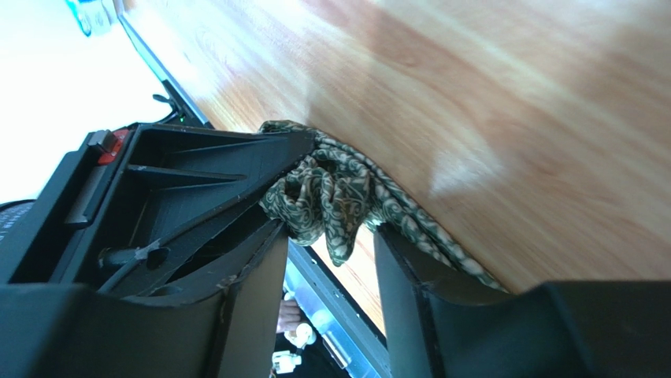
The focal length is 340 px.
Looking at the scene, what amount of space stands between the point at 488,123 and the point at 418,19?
0.029 m

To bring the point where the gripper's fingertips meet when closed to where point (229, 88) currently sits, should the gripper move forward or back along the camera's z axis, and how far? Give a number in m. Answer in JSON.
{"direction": "forward", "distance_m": 0.109}

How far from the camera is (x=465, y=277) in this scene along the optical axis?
0.277 feet

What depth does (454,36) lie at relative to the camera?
73 mm

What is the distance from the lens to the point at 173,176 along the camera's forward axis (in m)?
0.146

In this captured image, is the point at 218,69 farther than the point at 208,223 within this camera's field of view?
Yes

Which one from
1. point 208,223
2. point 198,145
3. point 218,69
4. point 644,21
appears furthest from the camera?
point 218,69

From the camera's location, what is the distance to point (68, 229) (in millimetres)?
127

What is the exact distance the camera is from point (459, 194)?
4.02 inches

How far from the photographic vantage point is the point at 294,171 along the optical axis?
0.479 feet

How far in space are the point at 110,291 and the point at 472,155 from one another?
0.122 metres

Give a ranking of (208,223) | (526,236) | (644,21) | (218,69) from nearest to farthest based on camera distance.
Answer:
(644,21)
(526,236)
(208,223)
(218,69)

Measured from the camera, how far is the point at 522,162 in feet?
0.253

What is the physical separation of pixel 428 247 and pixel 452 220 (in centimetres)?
1.5

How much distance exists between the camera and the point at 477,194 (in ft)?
0.313

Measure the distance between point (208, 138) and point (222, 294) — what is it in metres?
0.107

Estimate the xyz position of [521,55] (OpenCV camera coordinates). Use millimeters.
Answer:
(36, -25, 64)

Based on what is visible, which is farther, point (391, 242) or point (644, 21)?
point (391, 242)

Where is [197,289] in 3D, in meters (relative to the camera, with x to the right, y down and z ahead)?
(-0.029, 0.022, 0.073)

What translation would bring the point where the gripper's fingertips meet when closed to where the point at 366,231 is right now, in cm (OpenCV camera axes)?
(2.0, 0.7, 3.7)

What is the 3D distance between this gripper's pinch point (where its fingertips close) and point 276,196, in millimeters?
27

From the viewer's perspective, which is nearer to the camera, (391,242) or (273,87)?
(391,242)

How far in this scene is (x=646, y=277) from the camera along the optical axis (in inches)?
2.68

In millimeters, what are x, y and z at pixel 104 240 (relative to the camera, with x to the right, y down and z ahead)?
(-86, 20, 128)

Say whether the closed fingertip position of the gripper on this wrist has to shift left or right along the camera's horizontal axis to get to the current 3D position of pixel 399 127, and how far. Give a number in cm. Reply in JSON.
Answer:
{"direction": "right", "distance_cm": 2.2}

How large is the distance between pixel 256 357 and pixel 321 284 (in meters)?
0.304

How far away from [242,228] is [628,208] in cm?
12.5
